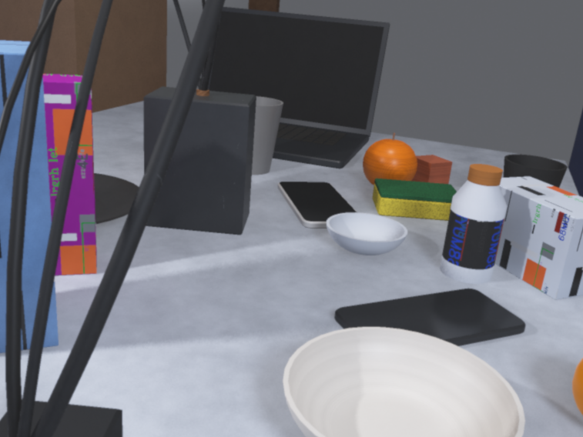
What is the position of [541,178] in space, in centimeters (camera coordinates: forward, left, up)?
(70.5, -28.9, 4.6)

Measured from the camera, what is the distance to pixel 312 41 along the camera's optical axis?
1.160 meters

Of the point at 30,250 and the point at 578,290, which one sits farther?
the point at 578,290

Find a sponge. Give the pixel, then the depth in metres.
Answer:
[413, 198], 0.735 metres

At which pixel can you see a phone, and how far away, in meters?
[437,316], 0.495 meters

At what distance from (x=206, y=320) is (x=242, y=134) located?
21.2 centimetres

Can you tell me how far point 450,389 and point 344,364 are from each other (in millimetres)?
70

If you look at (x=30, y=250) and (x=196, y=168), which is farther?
(x=196, y=168)

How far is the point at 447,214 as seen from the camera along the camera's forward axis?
74.2cm

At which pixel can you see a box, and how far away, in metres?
[551,238], 0.559 metres

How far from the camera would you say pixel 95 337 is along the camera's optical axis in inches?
9.76

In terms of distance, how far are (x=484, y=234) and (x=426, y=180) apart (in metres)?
0.304

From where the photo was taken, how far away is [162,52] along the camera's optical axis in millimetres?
2665

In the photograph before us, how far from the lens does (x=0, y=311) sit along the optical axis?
1.320ft

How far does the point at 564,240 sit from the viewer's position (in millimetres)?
546

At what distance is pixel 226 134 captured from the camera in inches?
24.00

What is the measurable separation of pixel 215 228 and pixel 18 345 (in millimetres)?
381

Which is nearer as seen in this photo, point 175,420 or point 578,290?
point 175,420

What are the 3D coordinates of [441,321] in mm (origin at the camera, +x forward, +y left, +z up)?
(487, -120, -83)

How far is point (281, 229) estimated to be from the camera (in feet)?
2.208

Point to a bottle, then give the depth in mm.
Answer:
(474, 227), 562 mm
